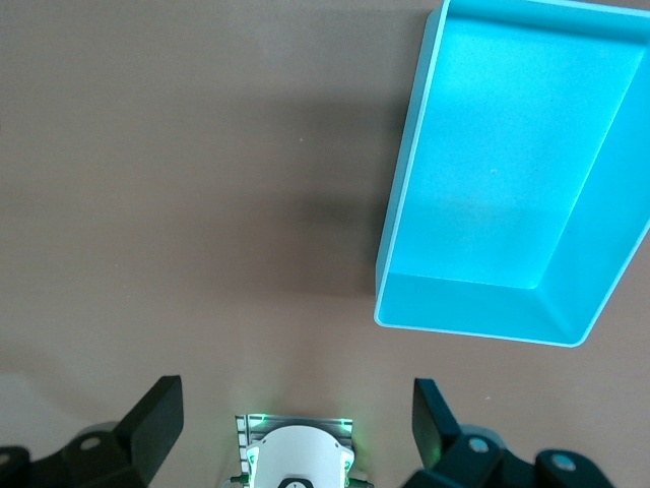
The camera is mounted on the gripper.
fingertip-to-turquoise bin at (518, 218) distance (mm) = 406
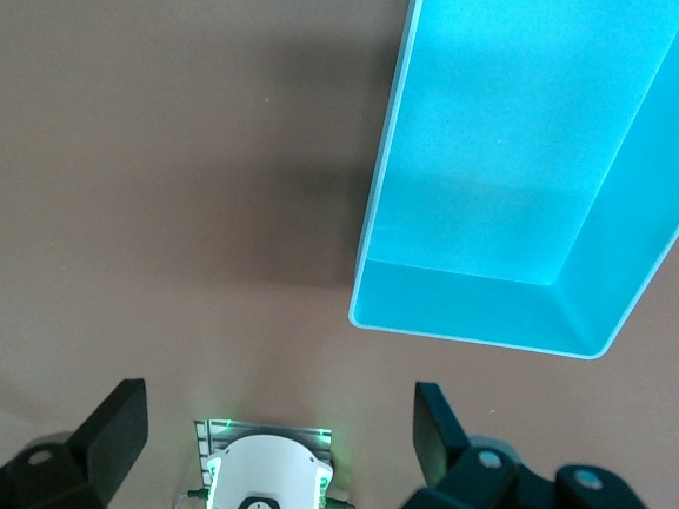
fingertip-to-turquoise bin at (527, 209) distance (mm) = 378
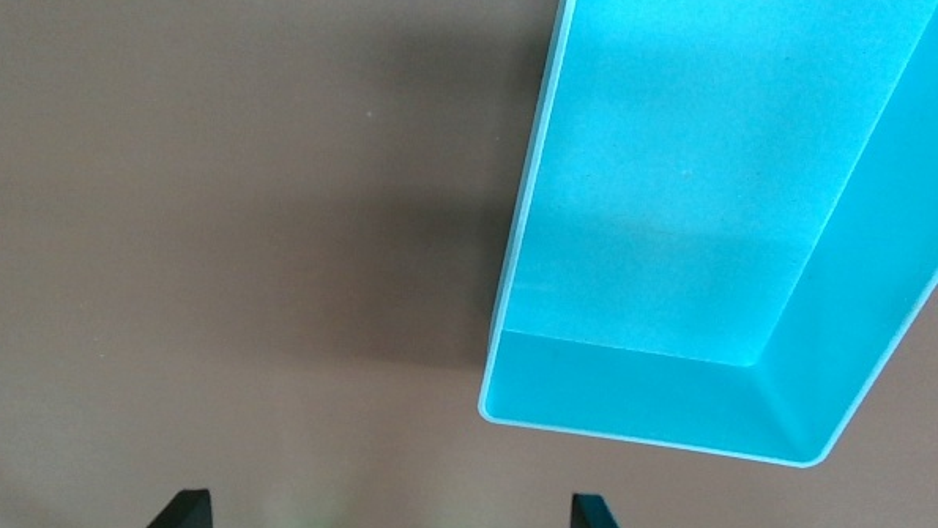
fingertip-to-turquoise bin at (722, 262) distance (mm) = 373
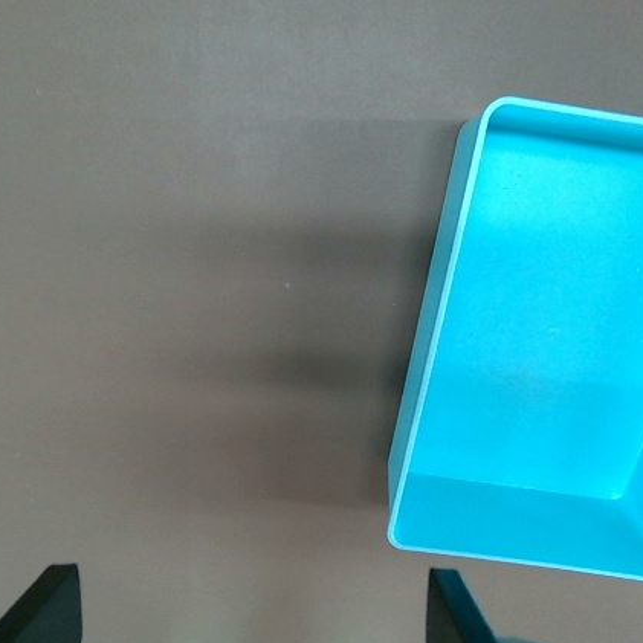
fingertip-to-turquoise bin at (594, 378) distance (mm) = 430
